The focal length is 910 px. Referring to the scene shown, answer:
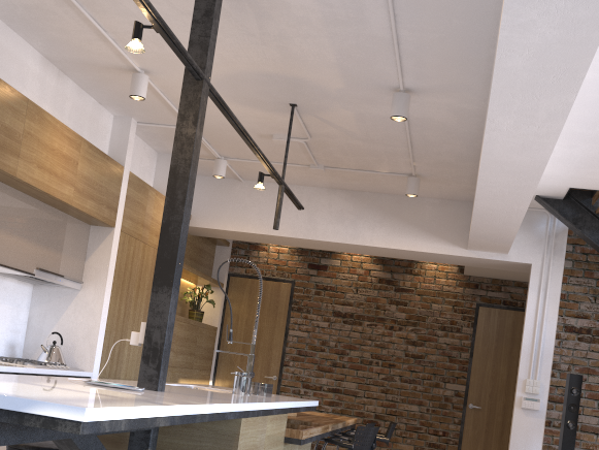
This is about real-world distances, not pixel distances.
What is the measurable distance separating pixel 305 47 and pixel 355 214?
3.65 meters

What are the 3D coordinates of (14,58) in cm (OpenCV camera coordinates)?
(-173, -101, 559)

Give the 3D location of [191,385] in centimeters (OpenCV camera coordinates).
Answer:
(-70, 103, 580)

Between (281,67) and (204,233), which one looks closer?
(281,67)

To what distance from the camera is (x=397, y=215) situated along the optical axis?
340 inches

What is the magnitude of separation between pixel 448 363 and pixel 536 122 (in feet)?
19.4

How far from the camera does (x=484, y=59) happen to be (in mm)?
5022

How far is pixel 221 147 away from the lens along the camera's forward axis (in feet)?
25.4

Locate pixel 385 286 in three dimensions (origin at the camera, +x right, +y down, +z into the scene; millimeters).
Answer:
(958, 692, 10299)

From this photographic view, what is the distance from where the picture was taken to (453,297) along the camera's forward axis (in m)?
10.2

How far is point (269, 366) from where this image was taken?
10322 millimetres

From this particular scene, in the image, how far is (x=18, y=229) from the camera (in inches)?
232

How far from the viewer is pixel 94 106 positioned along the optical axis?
6809mm

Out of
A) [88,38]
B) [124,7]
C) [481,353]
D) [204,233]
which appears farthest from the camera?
[481,353]

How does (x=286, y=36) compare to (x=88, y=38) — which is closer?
(x=286, y=36)

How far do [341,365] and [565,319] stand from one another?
2.84m

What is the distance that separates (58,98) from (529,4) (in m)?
3.83

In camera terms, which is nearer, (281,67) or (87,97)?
(281,67)

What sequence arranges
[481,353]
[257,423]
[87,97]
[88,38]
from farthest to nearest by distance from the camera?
1. [481,353]
2. [87,97]
3. [88,38]
4. [257,423]

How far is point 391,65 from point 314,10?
782 mm

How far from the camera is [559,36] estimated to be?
347cm

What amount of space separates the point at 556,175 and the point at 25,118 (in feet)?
13.2

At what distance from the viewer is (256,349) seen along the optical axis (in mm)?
10383
